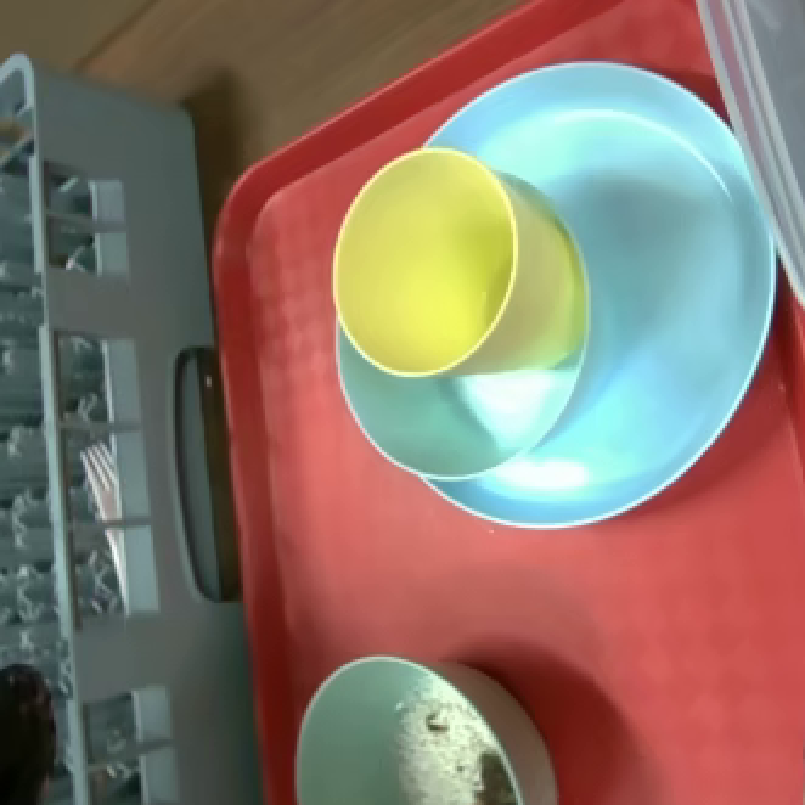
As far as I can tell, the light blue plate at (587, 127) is thirty-two centimetres from the camera.
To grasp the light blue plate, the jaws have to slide right.
